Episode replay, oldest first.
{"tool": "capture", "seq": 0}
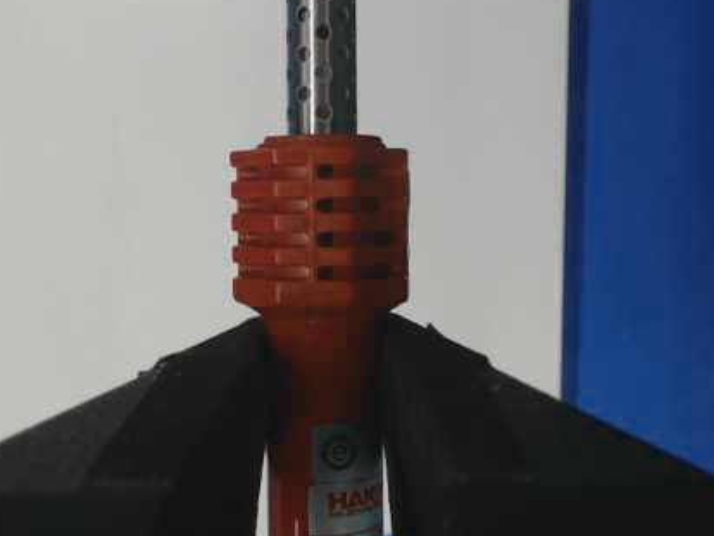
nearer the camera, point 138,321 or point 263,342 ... point 263,342
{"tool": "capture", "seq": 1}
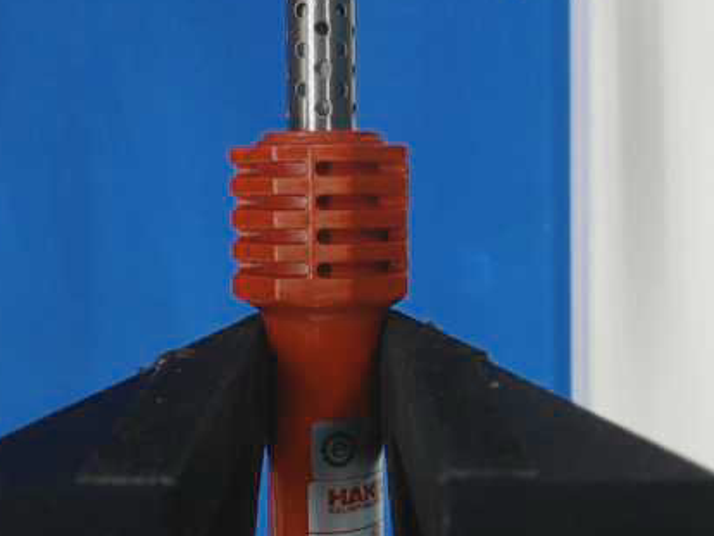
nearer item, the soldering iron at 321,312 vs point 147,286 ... the soldering iron at 321,312
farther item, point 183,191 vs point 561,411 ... point 183,191
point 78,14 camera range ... 0.30m
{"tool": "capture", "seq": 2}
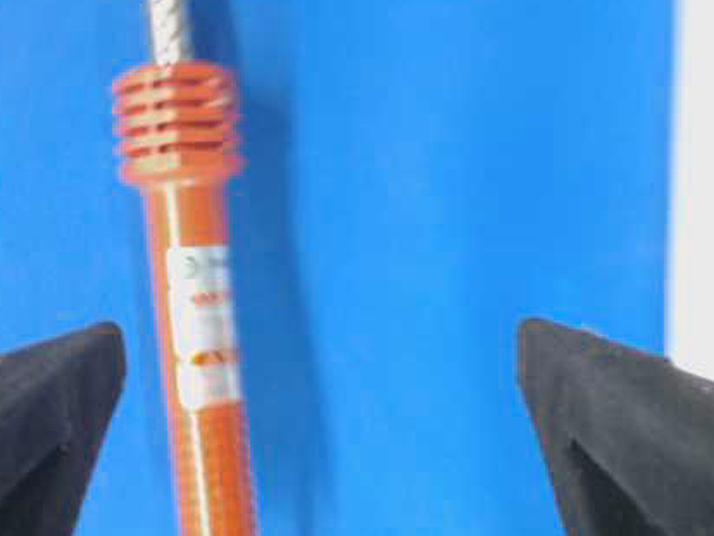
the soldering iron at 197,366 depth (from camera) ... 0.23m
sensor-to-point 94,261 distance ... 0.26m
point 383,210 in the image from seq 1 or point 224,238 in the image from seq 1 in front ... point 383,210 in the image from seq 1
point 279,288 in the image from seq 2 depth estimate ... 0.26m
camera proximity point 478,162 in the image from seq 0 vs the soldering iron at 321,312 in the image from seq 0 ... the soldering iron at 321,312 in the image from seq 0
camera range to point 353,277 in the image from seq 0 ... 0.15m
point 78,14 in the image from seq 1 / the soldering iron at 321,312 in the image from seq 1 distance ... 0.19m
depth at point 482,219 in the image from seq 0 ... 0.37m
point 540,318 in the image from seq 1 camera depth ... 0.33m
